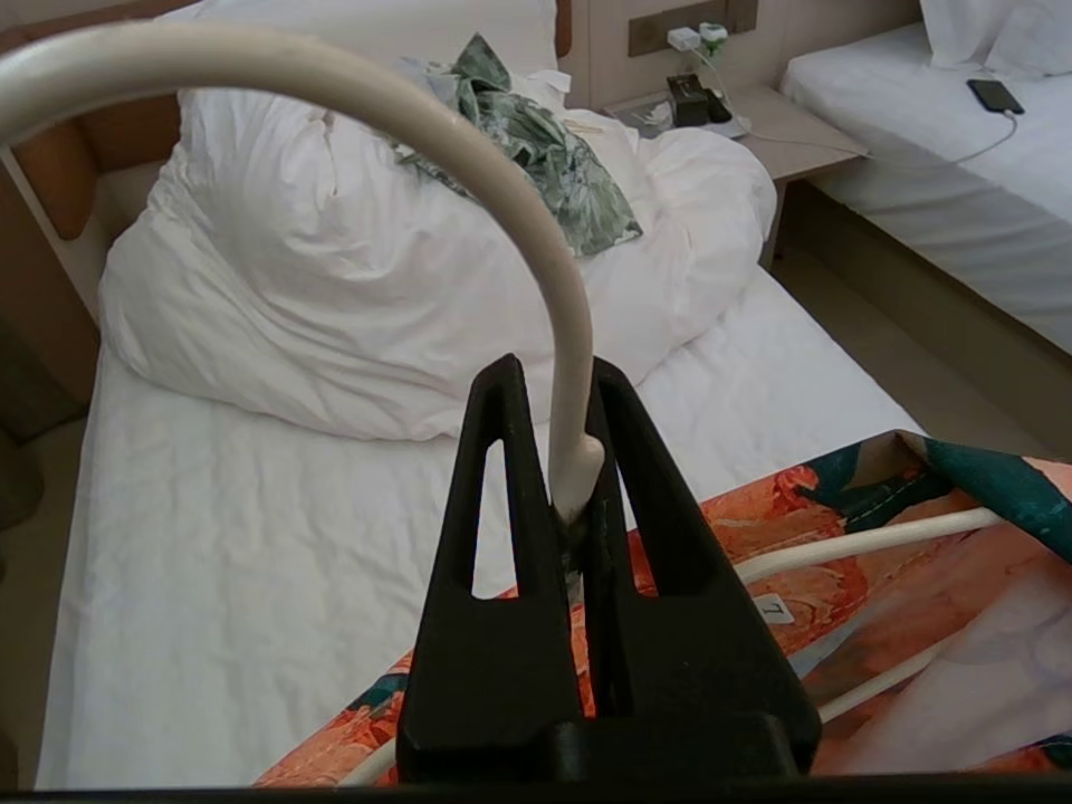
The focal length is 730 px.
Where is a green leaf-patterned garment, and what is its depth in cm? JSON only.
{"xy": [549, 155], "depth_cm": 98.2}
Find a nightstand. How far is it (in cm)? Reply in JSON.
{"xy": [774, 123], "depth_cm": 186.8}
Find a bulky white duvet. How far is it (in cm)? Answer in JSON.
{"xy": [328, 280], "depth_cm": 96.4}
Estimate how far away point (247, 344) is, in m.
1.082
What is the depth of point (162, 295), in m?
1.119
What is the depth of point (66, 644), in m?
0.907
